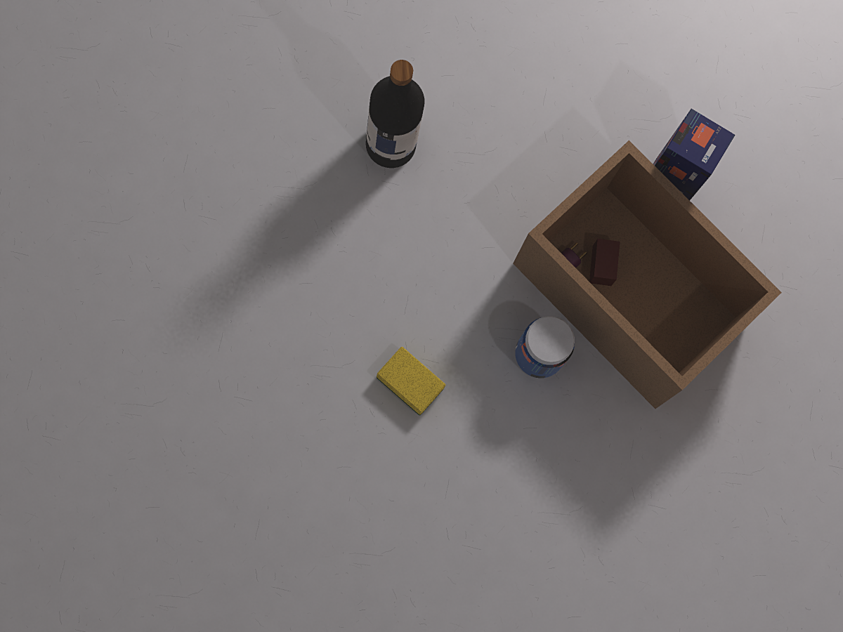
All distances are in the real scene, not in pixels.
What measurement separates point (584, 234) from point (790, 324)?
0.337 metres

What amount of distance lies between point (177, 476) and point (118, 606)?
19.7cm

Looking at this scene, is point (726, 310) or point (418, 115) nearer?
point (418, 115)

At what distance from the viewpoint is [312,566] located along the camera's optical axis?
215.8 centimetres

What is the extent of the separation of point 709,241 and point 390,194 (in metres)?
0.477

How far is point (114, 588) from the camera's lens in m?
2.133

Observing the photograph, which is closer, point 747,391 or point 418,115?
point 418,115

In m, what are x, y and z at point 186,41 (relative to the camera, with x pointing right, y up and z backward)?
(-0.356, 0.415, -2.310)

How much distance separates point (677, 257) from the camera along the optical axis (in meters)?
2.282

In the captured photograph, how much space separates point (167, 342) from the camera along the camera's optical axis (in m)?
2.211

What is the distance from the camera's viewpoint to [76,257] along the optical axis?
7.312 feet

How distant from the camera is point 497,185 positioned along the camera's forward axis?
229.6 cm

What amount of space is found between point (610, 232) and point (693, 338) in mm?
200

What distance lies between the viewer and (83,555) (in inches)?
84.22

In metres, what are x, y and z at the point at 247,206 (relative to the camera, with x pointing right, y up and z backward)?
(-0.258, 0.163, -2.262)

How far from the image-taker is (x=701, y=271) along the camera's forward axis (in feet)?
7.377
